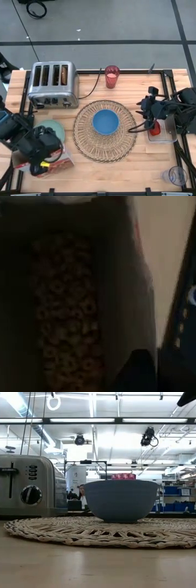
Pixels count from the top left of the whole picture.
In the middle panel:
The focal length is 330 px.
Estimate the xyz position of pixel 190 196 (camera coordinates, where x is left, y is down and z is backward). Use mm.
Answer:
(-123, -129, -429)

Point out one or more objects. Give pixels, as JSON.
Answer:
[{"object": "open cereal box", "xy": [4, 316]}]

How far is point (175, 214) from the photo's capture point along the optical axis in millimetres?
426

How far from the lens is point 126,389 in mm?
73

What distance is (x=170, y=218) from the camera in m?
0.425

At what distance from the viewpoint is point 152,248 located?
423 mm

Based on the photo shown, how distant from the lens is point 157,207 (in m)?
0.420

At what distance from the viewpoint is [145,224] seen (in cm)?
41.9

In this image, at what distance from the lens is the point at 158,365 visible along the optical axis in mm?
89

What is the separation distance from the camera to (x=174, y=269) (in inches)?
16.97
